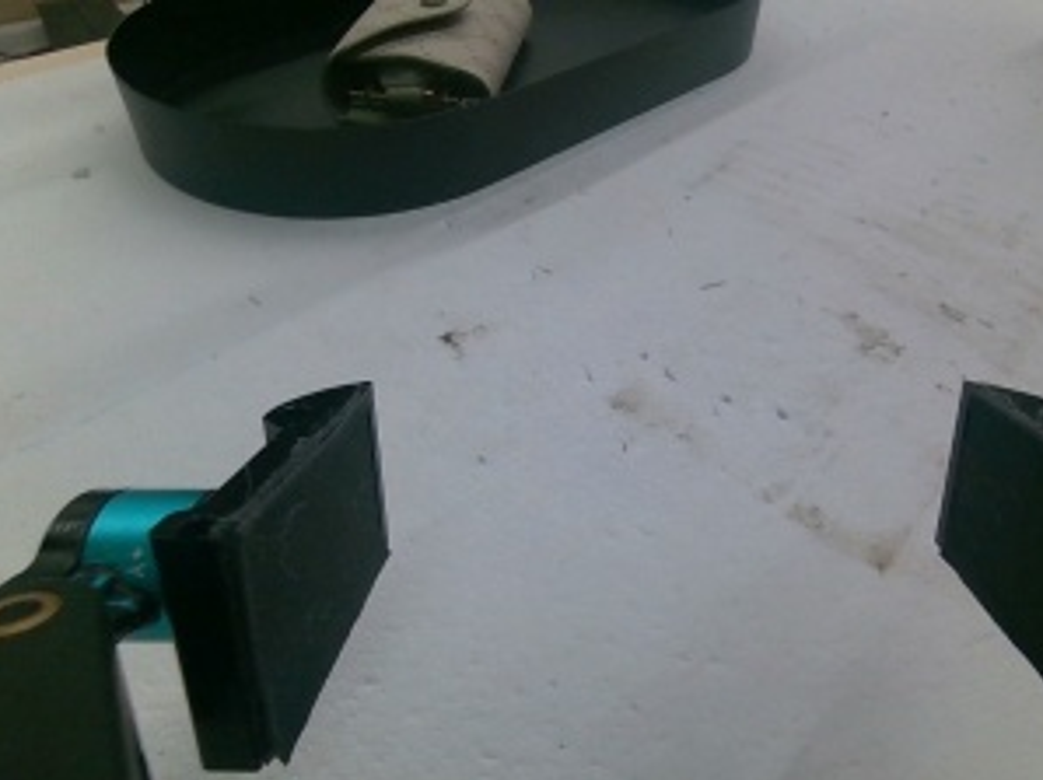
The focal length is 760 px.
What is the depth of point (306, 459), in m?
0.082
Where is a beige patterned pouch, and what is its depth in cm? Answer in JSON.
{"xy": [428, 50], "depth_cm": 27.4}
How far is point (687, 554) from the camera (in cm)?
16.0
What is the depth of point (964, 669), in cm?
14.4
